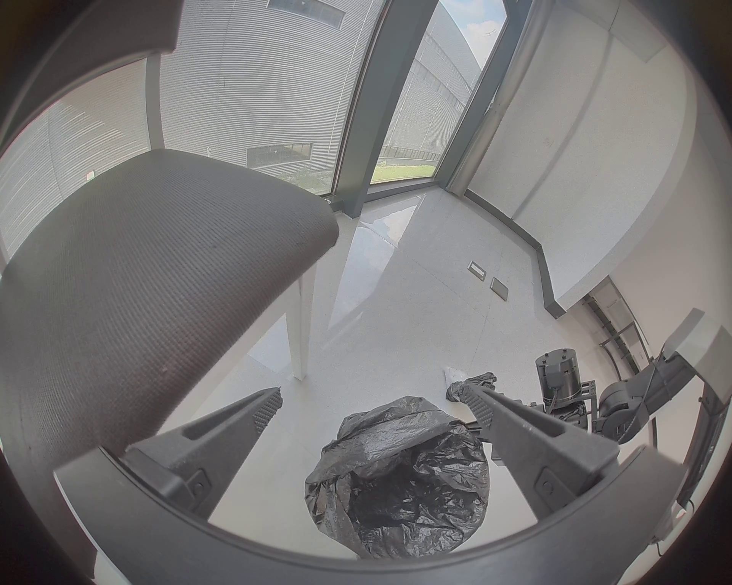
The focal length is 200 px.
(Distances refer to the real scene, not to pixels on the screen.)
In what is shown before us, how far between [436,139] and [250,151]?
1.545 meters

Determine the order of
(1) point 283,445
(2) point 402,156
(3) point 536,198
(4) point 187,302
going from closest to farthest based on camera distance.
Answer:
(4) point 187,302, (1) point 283,445, (2) point 402,156, (3) point 536,198

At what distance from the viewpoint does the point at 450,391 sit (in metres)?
0.503

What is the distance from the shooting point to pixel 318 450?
0.365 m

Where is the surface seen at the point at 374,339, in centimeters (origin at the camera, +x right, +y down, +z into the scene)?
(2.6, 14.0, 58.5)

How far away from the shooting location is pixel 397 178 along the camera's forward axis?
1.363 metres

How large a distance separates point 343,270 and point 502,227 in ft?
6.121

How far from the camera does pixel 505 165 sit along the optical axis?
1.550 metres

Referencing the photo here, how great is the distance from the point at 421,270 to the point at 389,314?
12.22 inches

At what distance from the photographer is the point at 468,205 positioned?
177.1cm

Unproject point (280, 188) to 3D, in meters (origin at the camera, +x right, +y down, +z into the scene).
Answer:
(-0.070, -0.085, 0.142)

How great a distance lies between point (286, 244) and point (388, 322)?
1.817ft

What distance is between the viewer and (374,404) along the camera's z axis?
0.469 metres

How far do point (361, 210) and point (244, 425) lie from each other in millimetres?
1020

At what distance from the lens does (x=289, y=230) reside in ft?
0.387

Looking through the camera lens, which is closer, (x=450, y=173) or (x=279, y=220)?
(x=279, y=220)

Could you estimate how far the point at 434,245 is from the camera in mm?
1036

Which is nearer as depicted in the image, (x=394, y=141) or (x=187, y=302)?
(x=187, y=302)

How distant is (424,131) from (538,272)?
1.484 metres

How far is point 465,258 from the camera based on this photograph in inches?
41.31

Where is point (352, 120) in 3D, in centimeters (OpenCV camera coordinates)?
(-5.7, -72.8, 66.3)

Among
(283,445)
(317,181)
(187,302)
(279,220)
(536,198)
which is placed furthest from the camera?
(536,198)

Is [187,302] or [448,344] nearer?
[187,302]
